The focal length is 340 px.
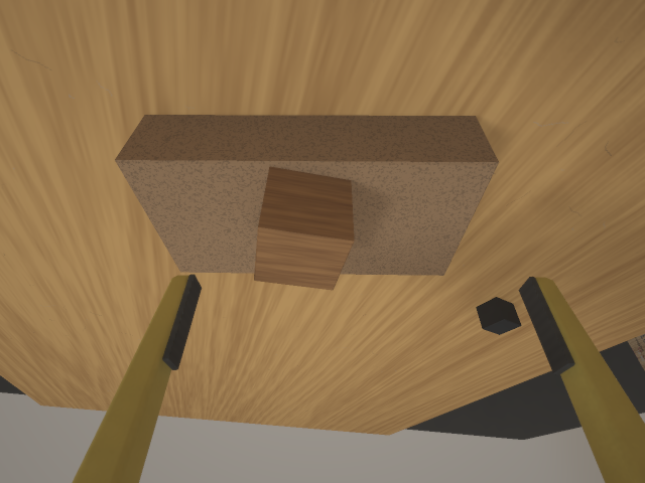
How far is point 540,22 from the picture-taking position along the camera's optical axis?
11.0 centimetres

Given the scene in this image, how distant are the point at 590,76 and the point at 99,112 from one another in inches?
7.46

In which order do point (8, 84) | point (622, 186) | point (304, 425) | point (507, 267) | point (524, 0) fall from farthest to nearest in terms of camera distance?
point (304, 425) > point (507, 267) > point (622, 186) > point (8, 84) > point (524, 0)

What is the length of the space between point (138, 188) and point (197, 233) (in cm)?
3.0

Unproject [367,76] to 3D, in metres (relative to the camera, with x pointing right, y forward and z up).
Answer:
(0.017, 0.125, 0.061)

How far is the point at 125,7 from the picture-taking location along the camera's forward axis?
0.109 m

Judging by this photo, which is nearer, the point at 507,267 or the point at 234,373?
the point at 507,267

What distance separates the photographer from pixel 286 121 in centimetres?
13.3

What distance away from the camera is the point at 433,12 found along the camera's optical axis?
0.108 meters

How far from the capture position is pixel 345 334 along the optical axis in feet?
0.980

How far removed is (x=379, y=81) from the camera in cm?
12.6

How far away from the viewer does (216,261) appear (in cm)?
16.3

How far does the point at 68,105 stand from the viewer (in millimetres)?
136

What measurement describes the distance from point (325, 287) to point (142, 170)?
7.8 centimetres

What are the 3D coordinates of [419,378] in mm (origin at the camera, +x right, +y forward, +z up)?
(112, 388, -158)

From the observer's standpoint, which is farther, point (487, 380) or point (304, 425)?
point (304, 425)

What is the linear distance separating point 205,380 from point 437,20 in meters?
0.425
